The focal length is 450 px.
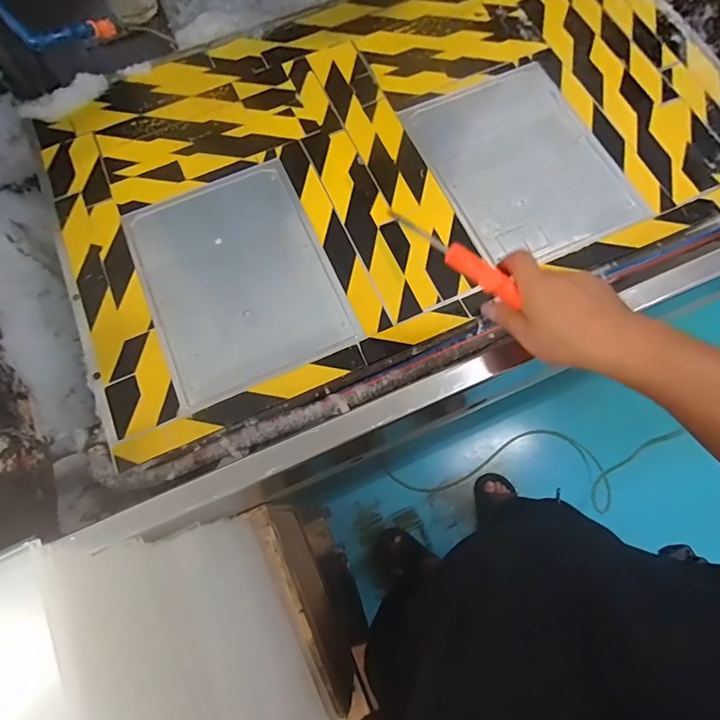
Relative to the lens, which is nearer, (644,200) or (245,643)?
(245,643)

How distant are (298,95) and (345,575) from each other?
939 millimetres

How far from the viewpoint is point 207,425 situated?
20.56 inches

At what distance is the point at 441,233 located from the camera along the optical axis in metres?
0.591

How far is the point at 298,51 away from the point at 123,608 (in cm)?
77.1

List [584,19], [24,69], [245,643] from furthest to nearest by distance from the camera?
1. [24,69]
2. [584,19]
3. [245,643]

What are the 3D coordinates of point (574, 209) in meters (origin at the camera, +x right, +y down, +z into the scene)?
(0.284, -0.199, 0.593)

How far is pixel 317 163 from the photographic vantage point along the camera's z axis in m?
0.635

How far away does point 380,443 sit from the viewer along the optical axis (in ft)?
4.129

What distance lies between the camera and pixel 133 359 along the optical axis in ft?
1.811

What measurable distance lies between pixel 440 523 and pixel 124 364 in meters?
0.986

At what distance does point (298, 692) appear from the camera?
17.46 inches

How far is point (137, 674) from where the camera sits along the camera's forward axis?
10.25 inches

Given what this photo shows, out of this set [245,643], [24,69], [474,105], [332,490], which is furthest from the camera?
[332,490]

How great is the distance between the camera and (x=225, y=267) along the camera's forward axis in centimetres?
58.6

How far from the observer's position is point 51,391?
75.3 centimetres

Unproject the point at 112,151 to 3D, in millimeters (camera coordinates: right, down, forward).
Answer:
(-358, -302, 646)

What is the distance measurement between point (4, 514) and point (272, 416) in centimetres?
27.2

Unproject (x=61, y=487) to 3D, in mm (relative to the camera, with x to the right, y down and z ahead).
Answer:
(-462, 197, 693)

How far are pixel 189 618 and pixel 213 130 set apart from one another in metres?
0.630

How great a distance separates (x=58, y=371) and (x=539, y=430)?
1193 millimetres

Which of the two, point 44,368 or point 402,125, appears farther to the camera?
point 44,368

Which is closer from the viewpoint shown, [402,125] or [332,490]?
[402,125]
